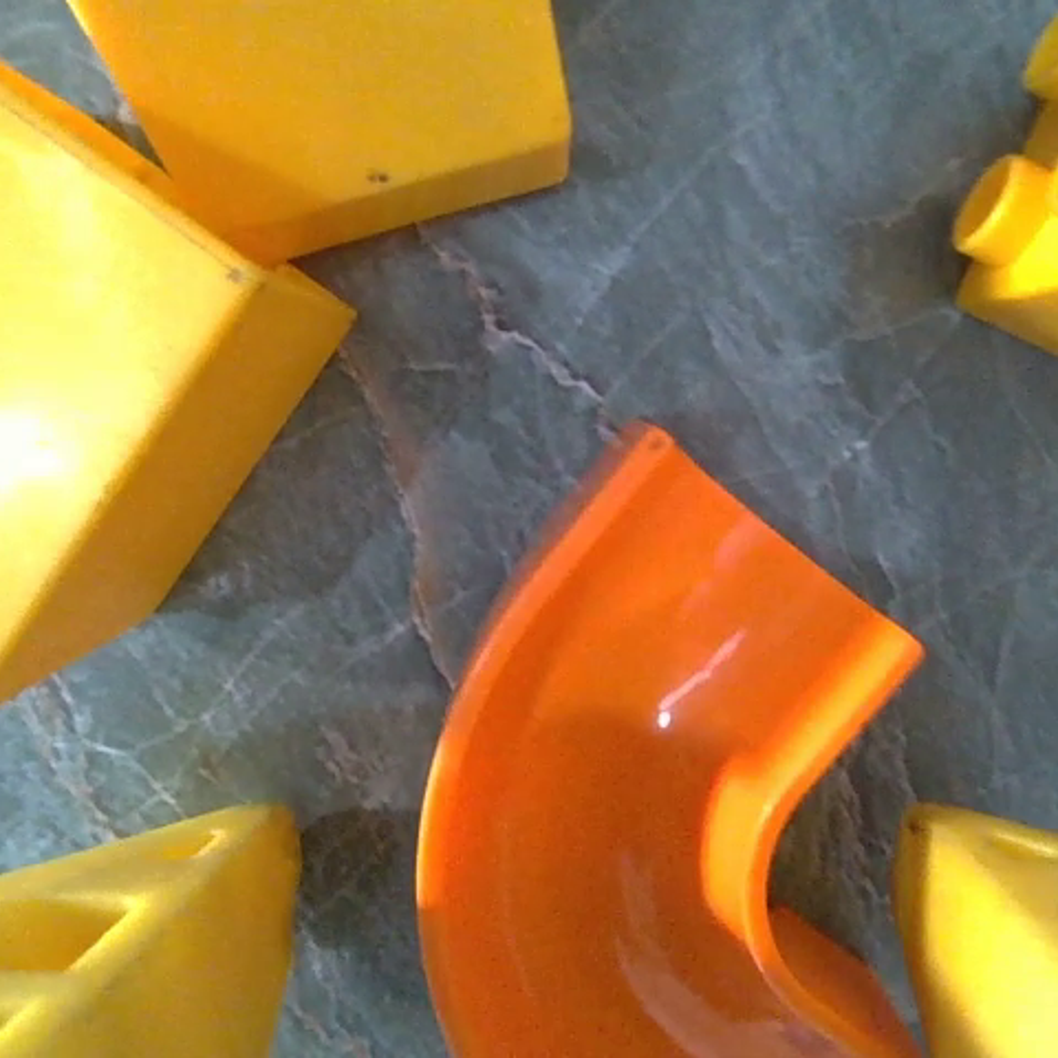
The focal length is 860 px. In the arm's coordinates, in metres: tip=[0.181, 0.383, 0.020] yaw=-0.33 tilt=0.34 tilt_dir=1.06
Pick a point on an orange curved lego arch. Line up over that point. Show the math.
Orange curved lego arch: at (653, 816)
Spot straight below the gripper: (598, 845)
Error right in the picture ≈ 0.005 m
Error up in the picture ≈ 0.010 m
Picture right, in the arm's axes = (cos(yaw), sin(yaw)) = (cos(-0.33), sin(-0.33)) = (0.946, -0.324)
Picture up, in the arm's axes = (-sin(yaw), cos(yaw)) = (0.324, 0.946)
Move = error right × picture right + error up × picture up = 0.005 × (0.946, -0.324) + 0.010 × (0.324, 0.946) = (0.008, 0.008) m
New position = tip + move = (0.181, 0.383) + (0.008, 0.008) = (0.189, 0.391) m
Distance to move = √(0.008² + 0.008²) = 0.011 m
Lined up before the move (within 0.02 m)? 0.011 < 0.02, so yes
